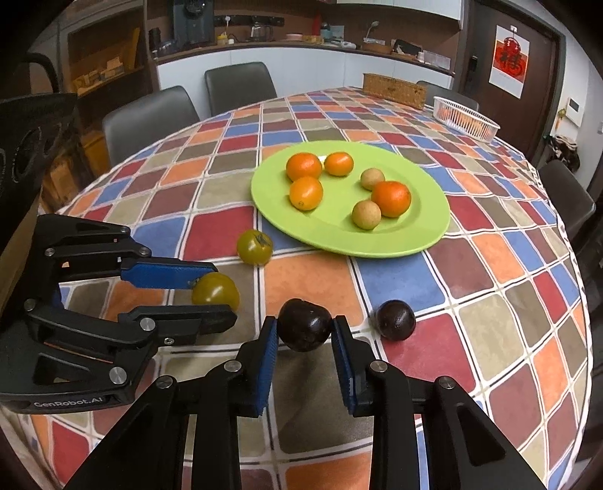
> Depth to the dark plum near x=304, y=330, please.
10.6 centimeters
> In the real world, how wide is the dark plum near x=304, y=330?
2.8 centimeters
